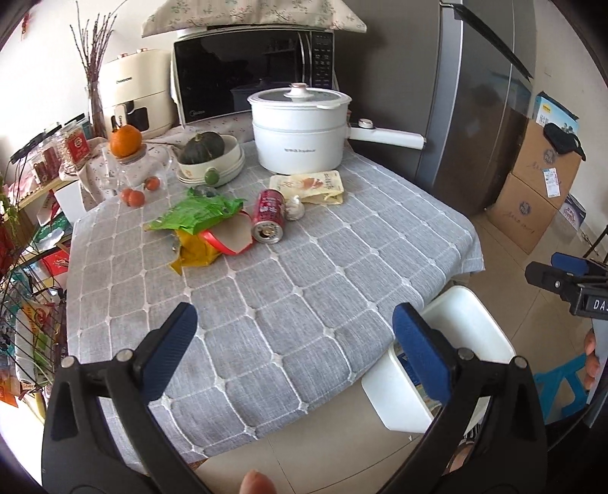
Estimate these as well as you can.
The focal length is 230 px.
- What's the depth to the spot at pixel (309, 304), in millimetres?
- ~288 millimetres
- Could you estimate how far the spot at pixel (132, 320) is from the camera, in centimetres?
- ~25.0 centimetres
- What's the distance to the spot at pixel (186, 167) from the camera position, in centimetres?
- ~43.7 centimetres
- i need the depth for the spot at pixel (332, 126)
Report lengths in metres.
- ~0.430 metres
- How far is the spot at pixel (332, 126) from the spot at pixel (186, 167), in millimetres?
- ~312 millimetres
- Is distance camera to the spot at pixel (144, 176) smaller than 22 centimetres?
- No
